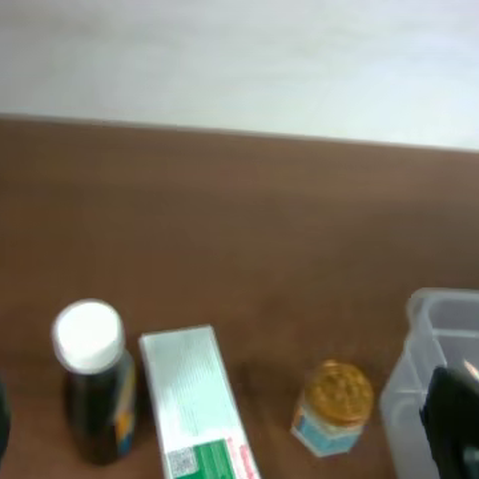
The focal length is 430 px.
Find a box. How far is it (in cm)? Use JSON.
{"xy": [206, 453], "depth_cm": 24.7}
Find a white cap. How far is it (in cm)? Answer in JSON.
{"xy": [88, 337], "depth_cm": 20.8}
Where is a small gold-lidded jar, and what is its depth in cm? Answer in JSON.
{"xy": [335, 401], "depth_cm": 25.5}
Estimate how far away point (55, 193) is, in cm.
47.9
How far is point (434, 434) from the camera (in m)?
0.09
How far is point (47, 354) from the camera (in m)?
0.32
